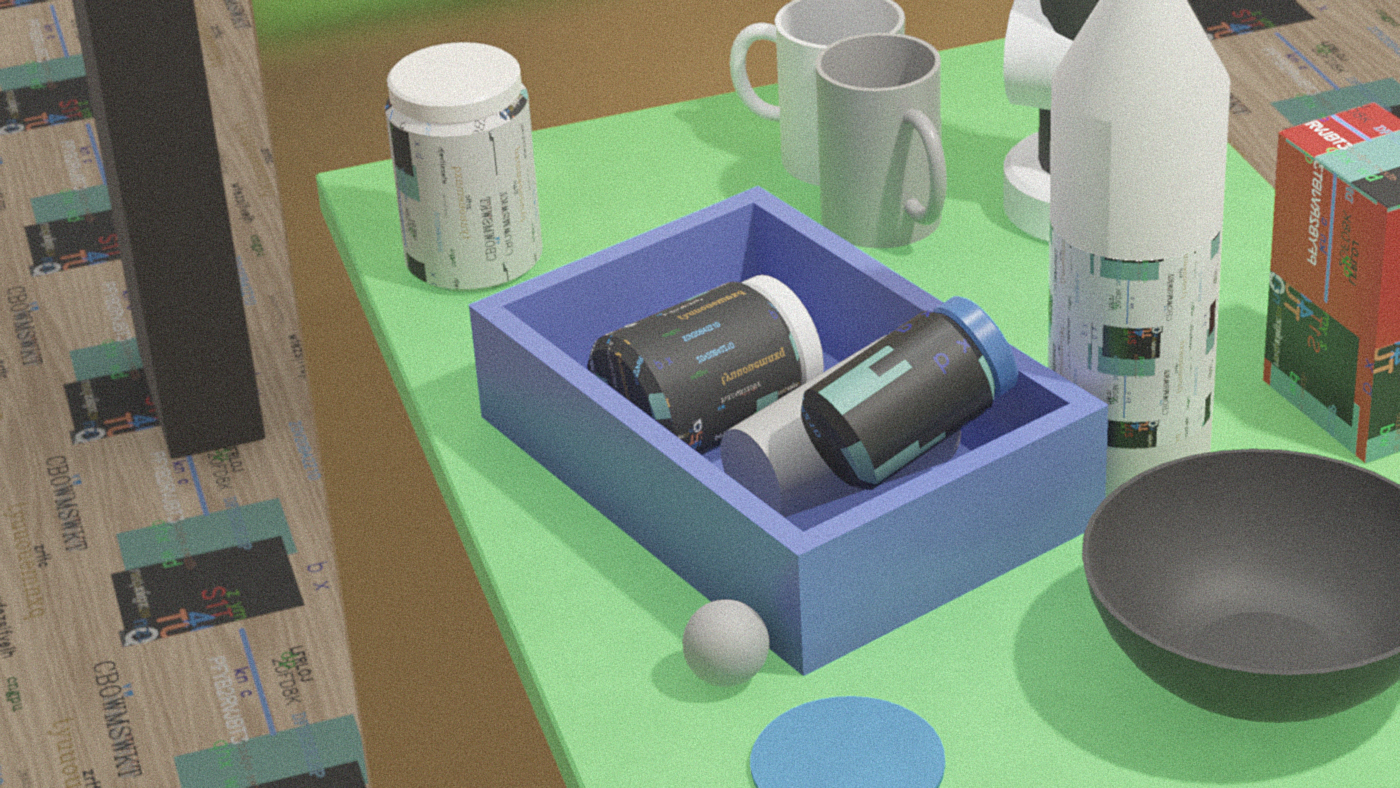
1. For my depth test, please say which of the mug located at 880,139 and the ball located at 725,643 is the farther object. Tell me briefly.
The mug sits farther back.
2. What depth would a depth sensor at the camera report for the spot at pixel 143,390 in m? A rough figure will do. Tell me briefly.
Roughly 3.5 meters from the viewpoint.
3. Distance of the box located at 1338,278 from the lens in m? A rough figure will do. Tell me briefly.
The box located at 1338,278 sits about 1.5 meters away.
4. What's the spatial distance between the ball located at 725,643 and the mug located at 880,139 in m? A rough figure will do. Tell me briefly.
Around 0.4 meters.
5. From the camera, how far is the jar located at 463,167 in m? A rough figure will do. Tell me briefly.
Estimated at 1.7 meters.
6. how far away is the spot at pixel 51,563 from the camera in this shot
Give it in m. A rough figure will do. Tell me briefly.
About 3.2 meters.
